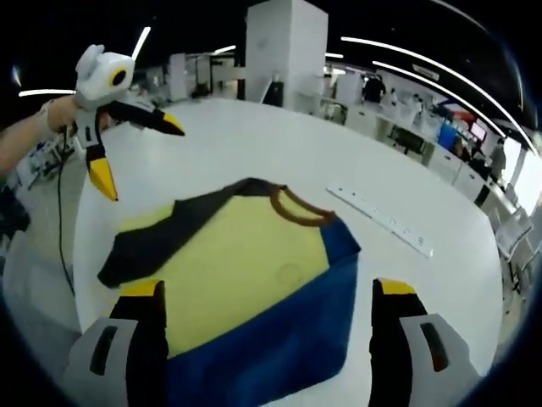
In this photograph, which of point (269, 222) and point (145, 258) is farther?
point (269, 222)

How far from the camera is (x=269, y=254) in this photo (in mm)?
262

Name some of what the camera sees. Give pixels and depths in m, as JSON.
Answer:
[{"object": "blue sleeve", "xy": [287, 339], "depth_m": 0.158}, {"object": "black sleeve", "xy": [161, 229], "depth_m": 0.276}]

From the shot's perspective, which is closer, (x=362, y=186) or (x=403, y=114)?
(x=362, y=186)

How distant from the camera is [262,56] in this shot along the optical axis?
2.20 metres

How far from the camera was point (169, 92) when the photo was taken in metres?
4.64

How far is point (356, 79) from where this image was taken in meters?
1.62

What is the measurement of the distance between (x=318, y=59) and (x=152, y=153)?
311.9 cm

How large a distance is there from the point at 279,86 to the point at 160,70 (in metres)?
4.89

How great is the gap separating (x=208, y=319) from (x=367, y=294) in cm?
22.0

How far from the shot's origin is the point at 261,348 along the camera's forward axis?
0.15m

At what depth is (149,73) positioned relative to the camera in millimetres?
3714

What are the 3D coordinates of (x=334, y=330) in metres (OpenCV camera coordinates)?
(0.079, 0.148, 0.164)

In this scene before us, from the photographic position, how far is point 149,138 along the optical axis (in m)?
0.66

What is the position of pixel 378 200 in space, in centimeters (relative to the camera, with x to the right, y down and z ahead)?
(26.8, -1.0, 37.8)

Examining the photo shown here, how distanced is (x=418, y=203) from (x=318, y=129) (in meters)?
0.55

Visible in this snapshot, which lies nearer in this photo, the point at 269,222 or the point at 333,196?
the point at 269,222

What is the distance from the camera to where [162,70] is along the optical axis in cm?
396.2
